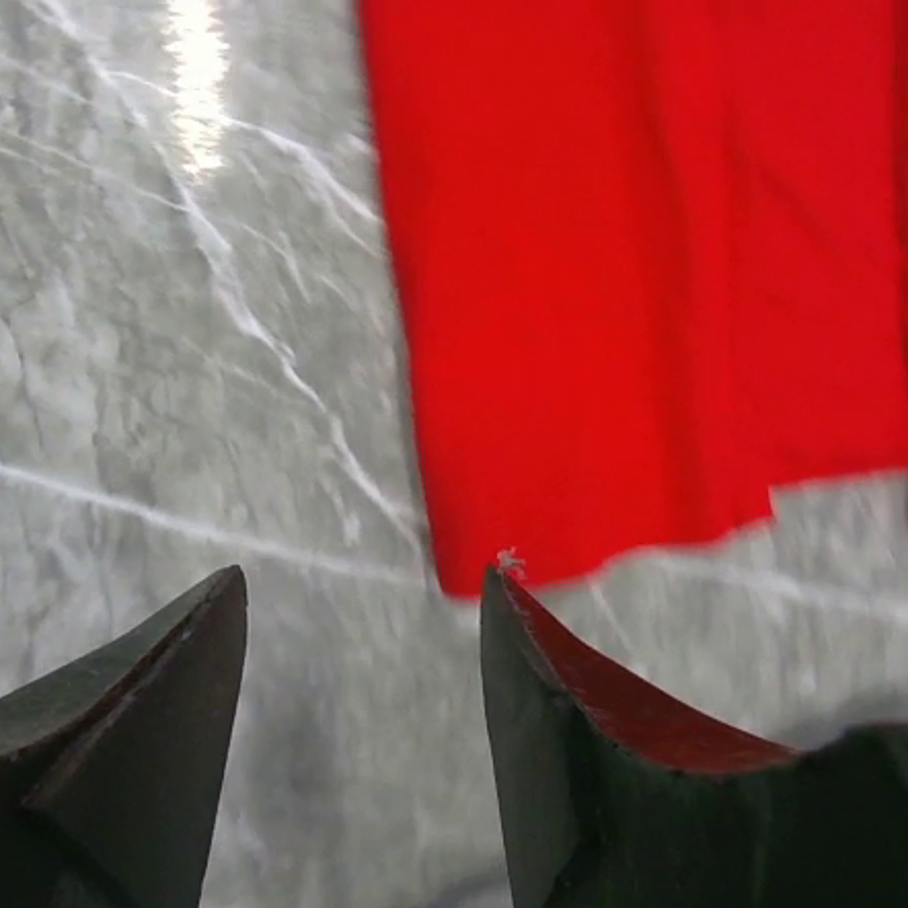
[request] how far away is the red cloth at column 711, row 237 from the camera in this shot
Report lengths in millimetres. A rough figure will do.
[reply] 251 mm
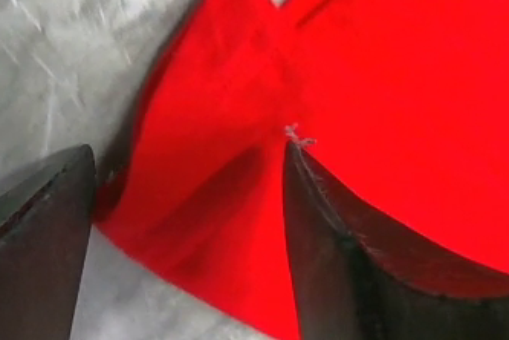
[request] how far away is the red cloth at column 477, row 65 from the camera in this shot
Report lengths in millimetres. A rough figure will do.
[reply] 186 mm
